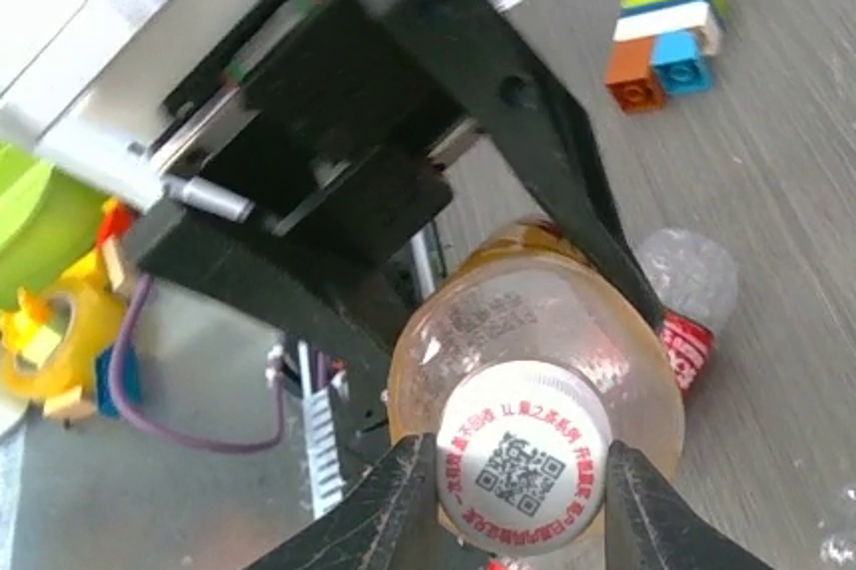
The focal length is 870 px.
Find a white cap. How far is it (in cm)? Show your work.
Pixel: (525, 425)
Opposite edges: (524, 361), (524, 555)
Span in pixels = 555 - 361 = 194 px
True span ~ 3.1 cm
Distance from the camera = focal length * true span / span in pixels = 870 * 3.1 / 194 = 13.9 cm
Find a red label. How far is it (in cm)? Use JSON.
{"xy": [695, 347], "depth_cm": 46.5}
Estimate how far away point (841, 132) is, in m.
0.516
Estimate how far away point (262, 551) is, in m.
0.608
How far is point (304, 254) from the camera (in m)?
0.247
